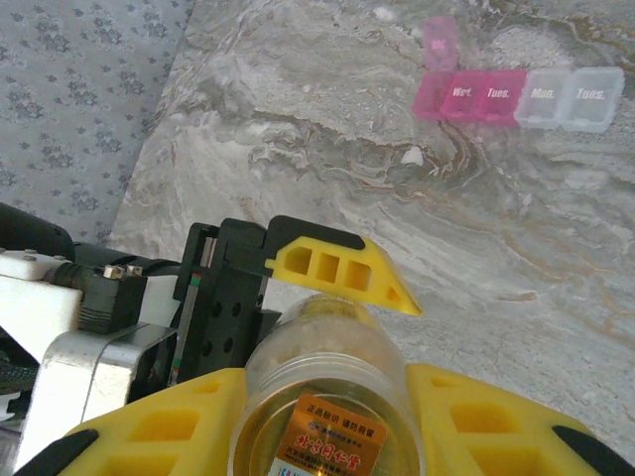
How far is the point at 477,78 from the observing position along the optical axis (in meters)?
0.302

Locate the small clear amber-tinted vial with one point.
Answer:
(327, 397)

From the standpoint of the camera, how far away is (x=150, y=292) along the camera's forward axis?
15.1 cm

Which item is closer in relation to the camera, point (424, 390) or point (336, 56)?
point (424, 390)

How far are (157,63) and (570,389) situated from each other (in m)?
0.799

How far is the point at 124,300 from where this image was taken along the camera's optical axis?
111 mm

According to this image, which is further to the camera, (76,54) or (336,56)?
(76,54)

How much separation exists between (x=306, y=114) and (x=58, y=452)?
426 millimetres

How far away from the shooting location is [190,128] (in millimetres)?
595

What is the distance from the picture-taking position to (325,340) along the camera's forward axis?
3.29 inches

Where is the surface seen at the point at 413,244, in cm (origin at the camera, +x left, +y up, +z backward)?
(-7.9, -0.5, -32.6)

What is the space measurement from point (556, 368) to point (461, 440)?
232mm

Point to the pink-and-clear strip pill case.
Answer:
[516,97]

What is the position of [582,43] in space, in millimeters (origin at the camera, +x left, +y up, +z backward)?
(-195, 144, -283)

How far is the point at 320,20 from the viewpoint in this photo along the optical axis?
0.471 m

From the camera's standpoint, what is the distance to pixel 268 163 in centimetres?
46.3

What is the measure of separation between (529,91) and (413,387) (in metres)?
0.274

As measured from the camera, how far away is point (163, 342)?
0.144 meters
